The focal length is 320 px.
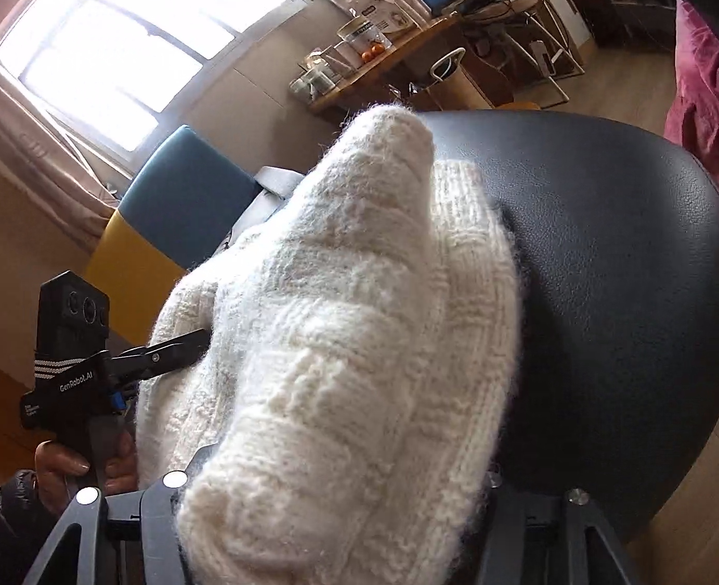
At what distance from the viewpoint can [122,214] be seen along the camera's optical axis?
35.81 inches

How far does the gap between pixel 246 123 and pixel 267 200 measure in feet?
1.777

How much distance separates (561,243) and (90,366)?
32.7 cm

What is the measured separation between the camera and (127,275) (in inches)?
38.03

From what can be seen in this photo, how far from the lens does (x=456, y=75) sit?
82.0 cm

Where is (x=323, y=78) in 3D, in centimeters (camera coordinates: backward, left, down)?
(-98.6, 11.2, -79.7)

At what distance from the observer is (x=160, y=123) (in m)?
1.037

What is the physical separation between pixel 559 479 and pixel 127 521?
0.475 feet

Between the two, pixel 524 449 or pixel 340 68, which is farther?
pixel 340 68

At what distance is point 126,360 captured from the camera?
0.184 metres

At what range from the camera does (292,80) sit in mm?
1125

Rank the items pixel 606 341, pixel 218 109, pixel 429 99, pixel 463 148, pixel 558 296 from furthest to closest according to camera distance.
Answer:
1. pixel 218 109
2. pixel 429 99
3. pixel 463 148
4. pixel 558 296
5. pixel 606 341

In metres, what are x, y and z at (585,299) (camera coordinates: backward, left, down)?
(-0.125, -0.108, 0.000)

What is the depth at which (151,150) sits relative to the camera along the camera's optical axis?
1063 millimetres

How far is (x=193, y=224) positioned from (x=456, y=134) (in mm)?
963

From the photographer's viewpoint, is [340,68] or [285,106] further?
[285,106]

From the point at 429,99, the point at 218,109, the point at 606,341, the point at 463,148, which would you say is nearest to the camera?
the point at 606,341

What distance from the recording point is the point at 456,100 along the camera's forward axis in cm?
87.0

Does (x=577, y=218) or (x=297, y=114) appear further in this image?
(x=297, y=114)

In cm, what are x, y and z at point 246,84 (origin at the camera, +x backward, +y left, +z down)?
(-107.4, 44.3, -89.1)

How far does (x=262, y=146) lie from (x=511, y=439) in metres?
1.355

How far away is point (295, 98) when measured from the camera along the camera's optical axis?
1.159m

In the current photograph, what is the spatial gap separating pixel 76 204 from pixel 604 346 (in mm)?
1481
